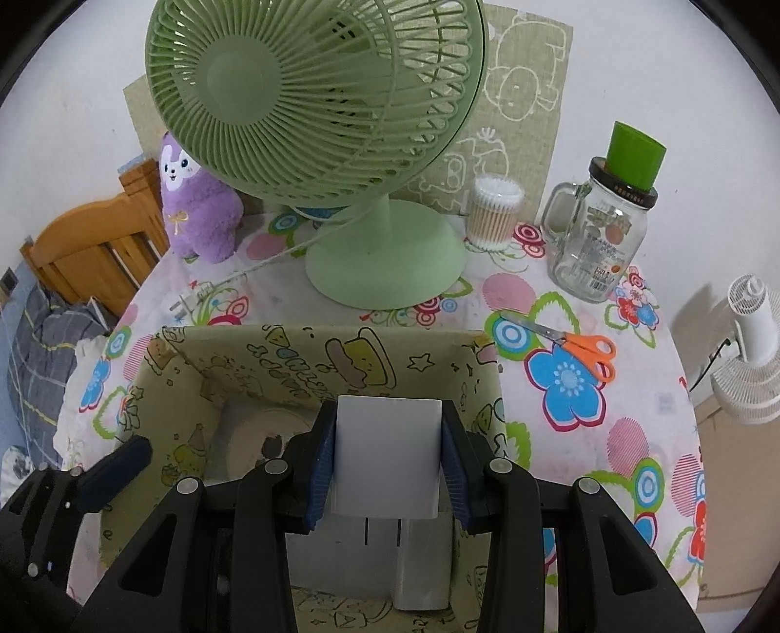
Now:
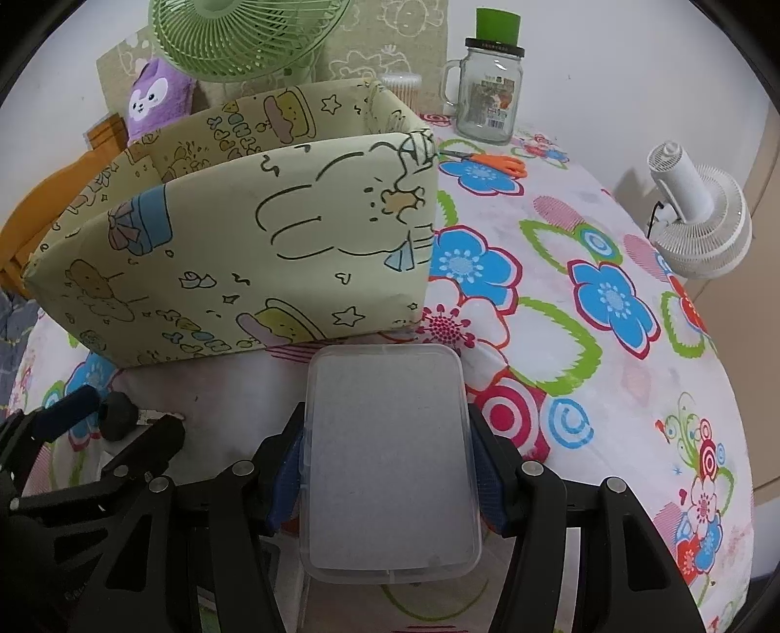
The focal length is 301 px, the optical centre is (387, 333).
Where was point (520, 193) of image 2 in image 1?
[601, 419]
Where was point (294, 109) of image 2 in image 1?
[369, 361]
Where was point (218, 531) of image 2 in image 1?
on the gripper
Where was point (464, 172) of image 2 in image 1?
[552, 380]
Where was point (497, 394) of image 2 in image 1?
out of view
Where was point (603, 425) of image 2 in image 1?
out of view
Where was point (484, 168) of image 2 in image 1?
[574, 368]
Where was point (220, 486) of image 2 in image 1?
on the gripper
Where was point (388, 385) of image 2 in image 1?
out of view
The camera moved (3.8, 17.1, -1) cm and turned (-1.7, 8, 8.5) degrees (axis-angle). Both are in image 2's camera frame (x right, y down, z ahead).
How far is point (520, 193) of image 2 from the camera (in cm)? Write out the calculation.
Same point in image 1: (601, 419)
Lens distortion: too large to triangulate
Estimated depth ≈ 23.7 cm
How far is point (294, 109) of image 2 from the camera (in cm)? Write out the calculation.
Same point in image 1: (369, 361)
Lens distortion: too large to triangulate
Estimated depth ≈ 16.1 cm
